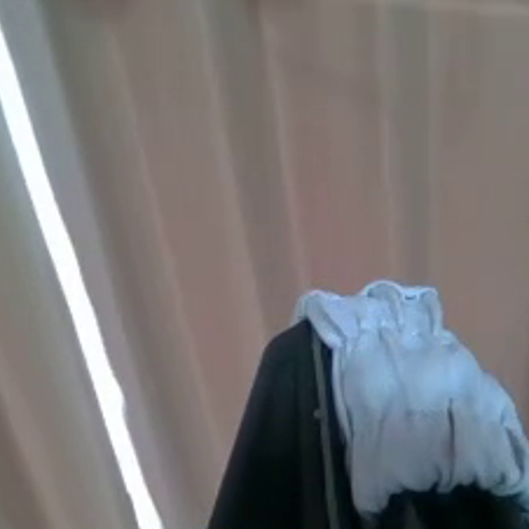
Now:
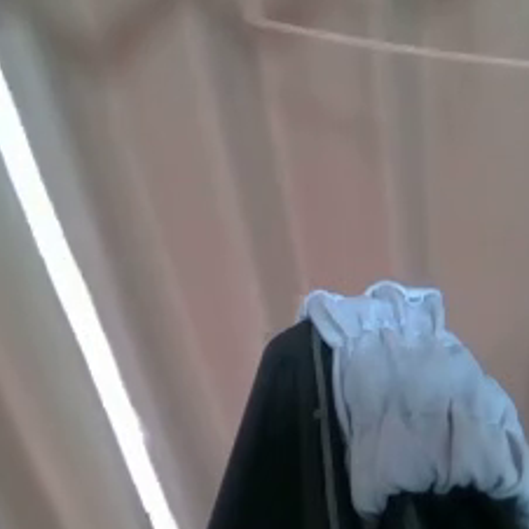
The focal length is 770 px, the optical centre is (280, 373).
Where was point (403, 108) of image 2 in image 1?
[403, 77]
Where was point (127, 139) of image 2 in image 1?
[124, 87]
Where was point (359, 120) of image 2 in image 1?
[358, 85]
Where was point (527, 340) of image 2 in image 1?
[521, 333]
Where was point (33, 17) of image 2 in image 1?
out of view
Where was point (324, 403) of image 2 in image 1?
on the gripper
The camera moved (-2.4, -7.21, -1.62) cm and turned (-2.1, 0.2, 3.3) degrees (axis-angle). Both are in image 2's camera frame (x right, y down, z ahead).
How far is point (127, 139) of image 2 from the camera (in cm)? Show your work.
Same point in image 1: (124, 87)
Lens distortion: small
Corrected for the turn = (124, 87) rotated by (2.1, -0.2, -3.3) degrees = (102, 64)
Disparity in y = 64 - 139 = -75 px
Pixels from centre = 64 - 373 = -309 px
Depth = (focal length · move down - pixels from centre · move ahead) / disparity = (770 · (-7.21) - (-309) · (-1.62)) / (-75) = (-5551.7 - 500.58) / (-75) = -6052.28 / (-75) = 80.7 cm
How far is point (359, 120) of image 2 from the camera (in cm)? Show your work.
Same point in image 1: (358, 85)
Lens distortion: small
Corrected for the turn = (358, 85) rotated by (2.1, -0.2, -3.3) degrees = (339, 48)
Disparity in y = 48 - 120 = -72 px
Pixels from centre = 48 - 373 = -325 px
Depth = (focal length · move down - pixels from centre · move ahead) / disparity = (770 · (-7.21) - (-325) · (-1.62)) / (-72) = (-5551.7 - 526.5) / (-72) = -6078.2 / (-72) = 84.4 cm
